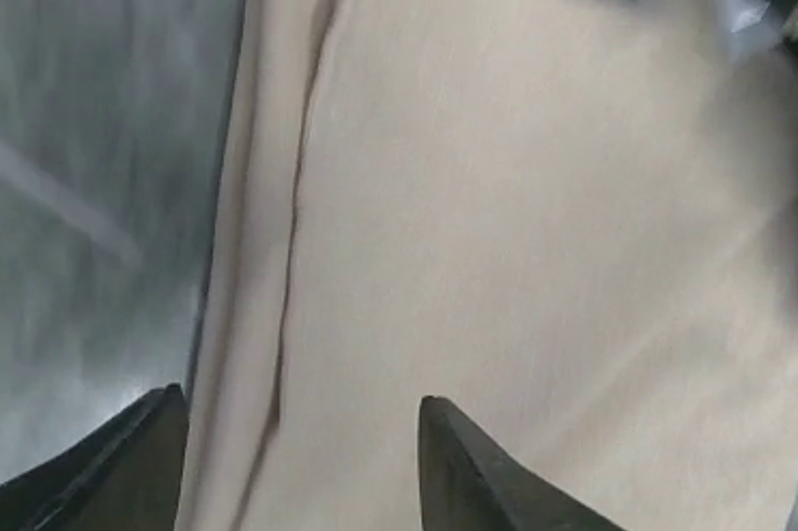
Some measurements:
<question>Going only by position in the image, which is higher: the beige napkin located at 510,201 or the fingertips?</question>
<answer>the beige napkin located at 510,201</answer>
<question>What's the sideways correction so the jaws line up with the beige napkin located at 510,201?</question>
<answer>right: 5.8 cm</answer>
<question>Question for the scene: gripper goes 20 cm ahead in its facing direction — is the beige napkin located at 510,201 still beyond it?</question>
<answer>no</answer>
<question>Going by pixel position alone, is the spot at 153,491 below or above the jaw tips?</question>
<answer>below</answer>
